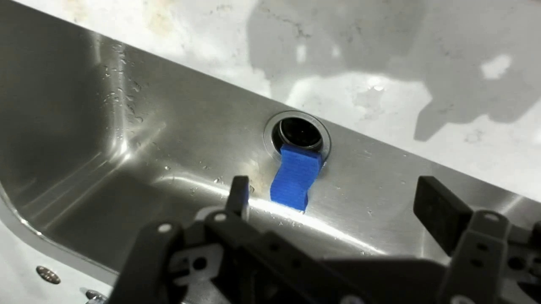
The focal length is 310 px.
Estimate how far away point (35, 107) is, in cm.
42.8
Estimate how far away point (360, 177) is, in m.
0.528
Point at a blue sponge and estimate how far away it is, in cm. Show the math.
Location: (299, 169)
Edges: (277, 172), (313, 182)
Size in pixels = √((313 − 277)² + (182 − 172)²) = 37 px
Actual size ≈ 6.5 cm
Depth = focal length × actual size ÷ size in pixels = 310 × 6.5 ÷ 37 = 54.5 cm
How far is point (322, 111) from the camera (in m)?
0.205
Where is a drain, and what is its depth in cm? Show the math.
Location: (293, 128)
Edges: (263, 135), (329, 135)
Size in pixels = 329 − 263 = 66 px
Actual size ≈ 10.8 cm
Depth = focal length × actual size ÷ size in pixels = 310 × 10.8 ÷ 66 = 50.7 cm
